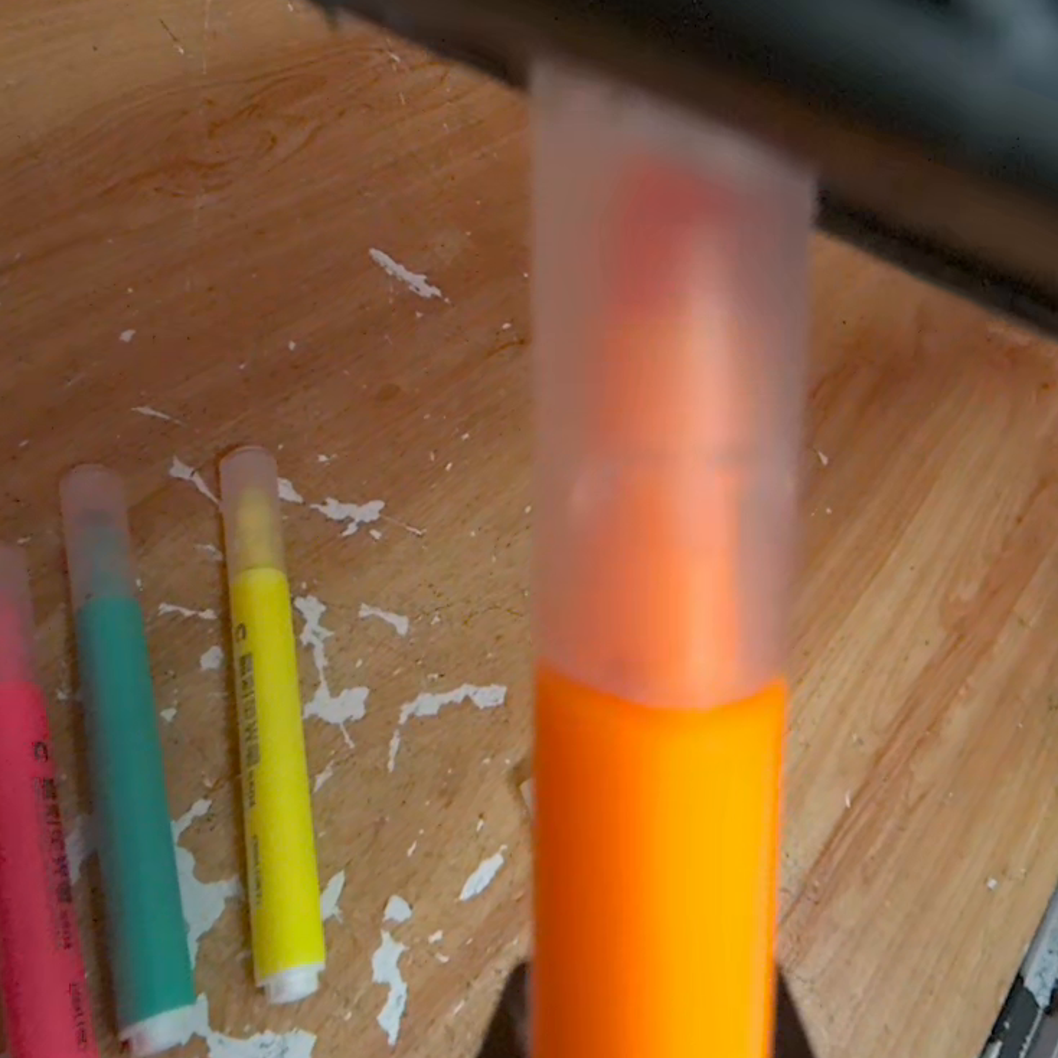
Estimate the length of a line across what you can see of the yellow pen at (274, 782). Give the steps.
Physical span: about 13.5 cm
Opposite edges: (253, 448), (289, 1002)
Span in the image = sqrt((289 - 253)^2 + (1002 - 448)^2) = 555 px
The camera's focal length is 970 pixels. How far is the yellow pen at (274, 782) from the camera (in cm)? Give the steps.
Depth = focal length * physical span / span in the image = 970 * 13.5 / 555 = 23.6 cm
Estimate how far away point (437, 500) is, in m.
0.306
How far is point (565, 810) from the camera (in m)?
0.052
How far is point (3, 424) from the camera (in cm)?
26.8
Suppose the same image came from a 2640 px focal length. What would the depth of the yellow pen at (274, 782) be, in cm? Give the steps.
Depth = focal length * physical span / span in the image = 2640 * 13.5 / 555 = 64.2 cm
